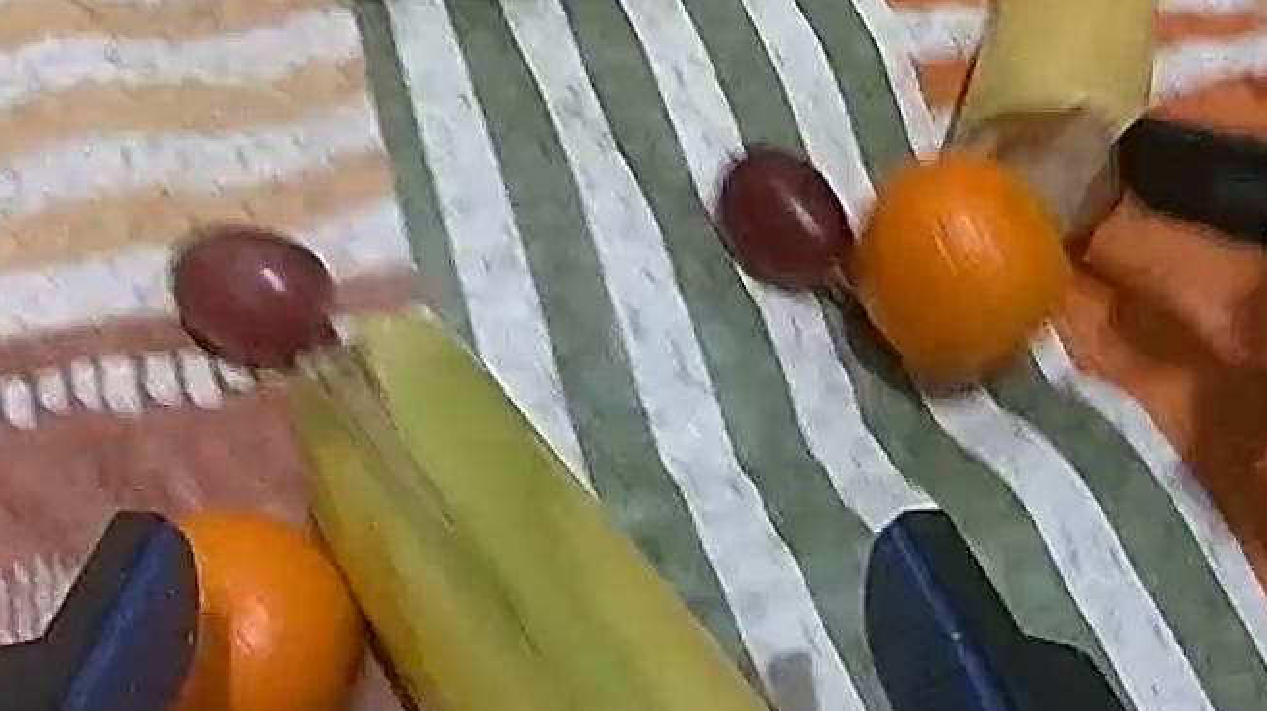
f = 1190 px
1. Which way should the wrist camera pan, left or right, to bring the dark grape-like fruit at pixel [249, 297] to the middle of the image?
left
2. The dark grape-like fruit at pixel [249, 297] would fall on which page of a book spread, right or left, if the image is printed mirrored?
right
